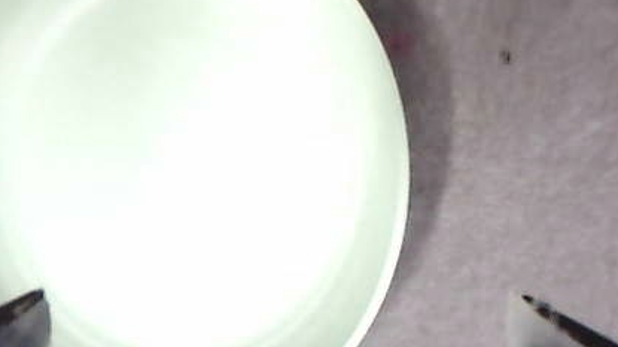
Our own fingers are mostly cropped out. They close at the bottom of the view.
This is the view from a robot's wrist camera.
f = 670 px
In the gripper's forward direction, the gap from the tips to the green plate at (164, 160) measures 5.8 inches.
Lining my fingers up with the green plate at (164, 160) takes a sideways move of 2.1 inches to the left.
